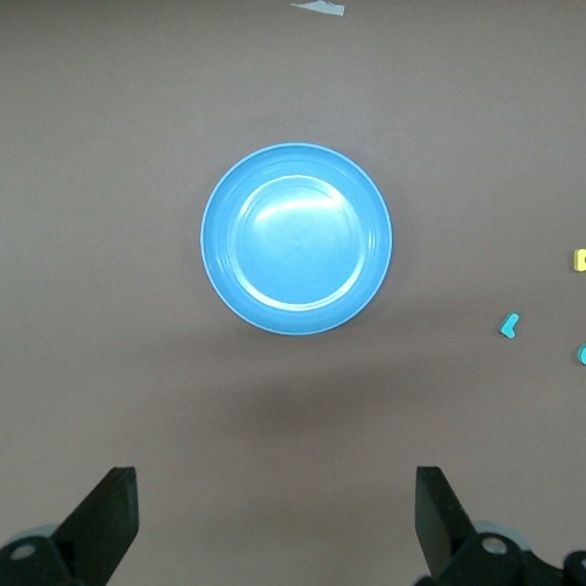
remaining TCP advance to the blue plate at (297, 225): 349 mm.
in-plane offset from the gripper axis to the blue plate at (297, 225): 1 mm to the left, 109 mm up.
